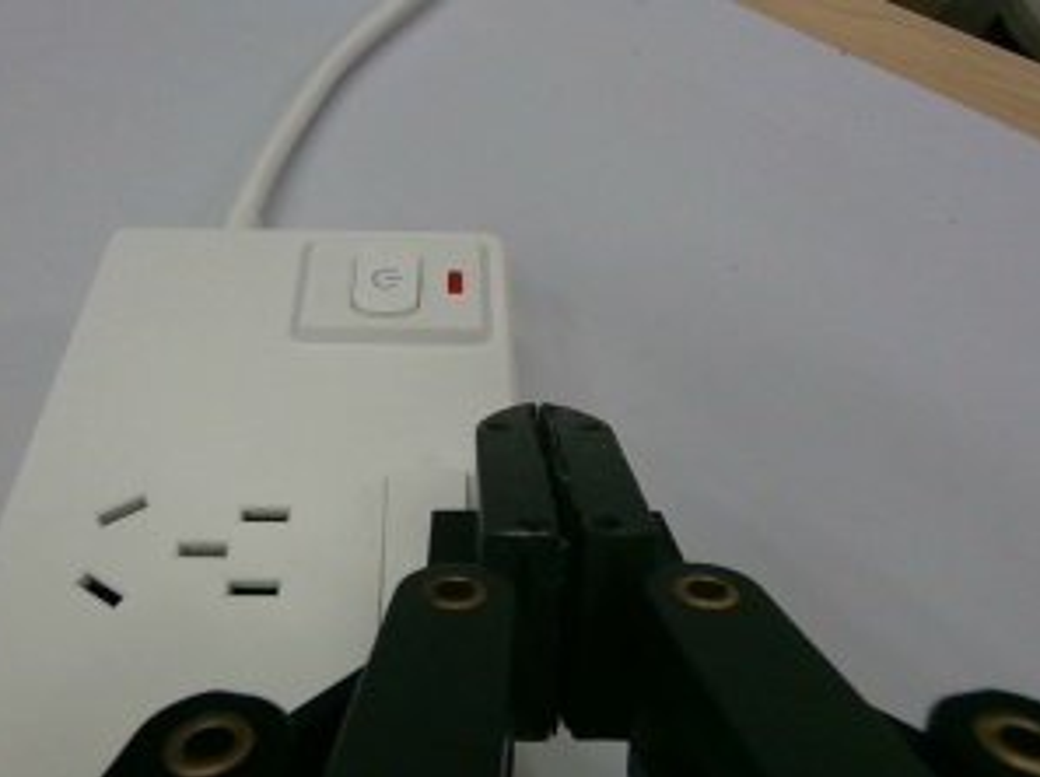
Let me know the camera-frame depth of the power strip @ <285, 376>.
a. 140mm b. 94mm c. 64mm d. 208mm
a

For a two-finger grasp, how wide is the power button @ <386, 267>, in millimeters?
13mm

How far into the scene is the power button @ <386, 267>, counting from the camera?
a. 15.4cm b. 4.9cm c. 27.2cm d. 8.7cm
a

